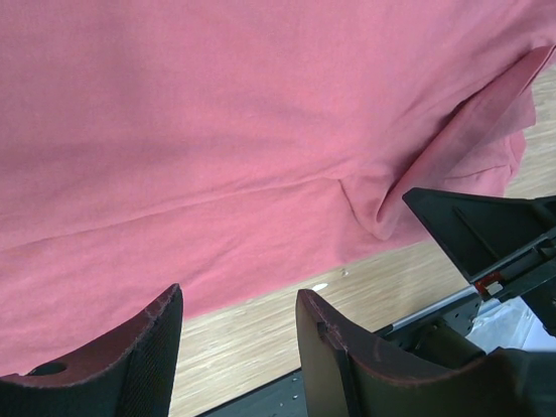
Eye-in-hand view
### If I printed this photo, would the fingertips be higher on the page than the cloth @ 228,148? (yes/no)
No.

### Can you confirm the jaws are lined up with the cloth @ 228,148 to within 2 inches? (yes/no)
Yes.

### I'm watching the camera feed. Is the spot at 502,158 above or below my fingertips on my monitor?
Above.

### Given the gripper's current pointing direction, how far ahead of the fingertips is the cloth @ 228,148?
124 millimetres.

